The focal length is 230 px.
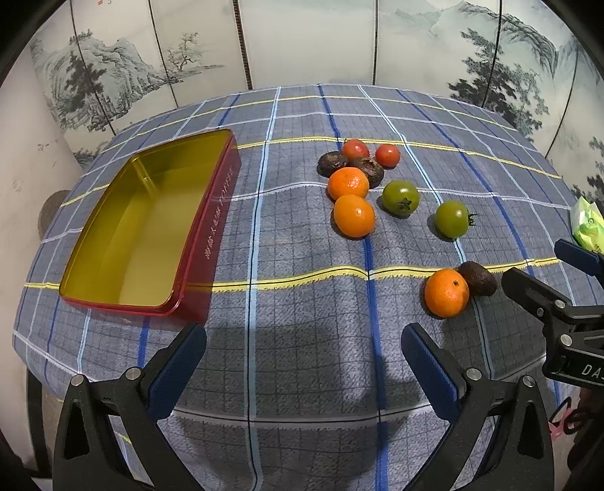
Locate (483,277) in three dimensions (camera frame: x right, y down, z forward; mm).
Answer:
(145, 18, 143)

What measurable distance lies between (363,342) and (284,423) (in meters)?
0.078

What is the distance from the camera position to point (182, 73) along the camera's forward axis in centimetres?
71.6

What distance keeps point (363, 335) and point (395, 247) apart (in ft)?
0.280

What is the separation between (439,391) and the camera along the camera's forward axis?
63 millimetres

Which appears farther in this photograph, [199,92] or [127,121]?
[127,121]

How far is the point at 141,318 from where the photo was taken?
14.0 cm

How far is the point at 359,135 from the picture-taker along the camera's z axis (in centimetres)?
31.0

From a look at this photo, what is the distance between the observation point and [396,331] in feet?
0.507

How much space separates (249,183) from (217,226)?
0.081m

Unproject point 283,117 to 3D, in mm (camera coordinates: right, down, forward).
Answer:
(-34, -247, 362)

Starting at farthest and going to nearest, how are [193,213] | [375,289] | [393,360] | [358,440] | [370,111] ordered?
[370,111] > [193,213] > [375,289] > [393,360] > [358,440]

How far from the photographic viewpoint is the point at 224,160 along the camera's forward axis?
8.61 inches

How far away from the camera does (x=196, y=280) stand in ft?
0.518

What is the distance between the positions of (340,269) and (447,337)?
10.5 cm

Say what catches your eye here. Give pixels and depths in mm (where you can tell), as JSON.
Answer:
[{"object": "cloth", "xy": [302, 272], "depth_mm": 188}, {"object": "brown fruit", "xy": [478, 278], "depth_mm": 145}, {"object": "empty red tin", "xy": [211, 242], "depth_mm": 190}, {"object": "green tissue pack", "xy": [585, 223]}]

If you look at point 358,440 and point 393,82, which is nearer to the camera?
point 358,440

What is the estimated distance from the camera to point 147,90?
2.525 ft
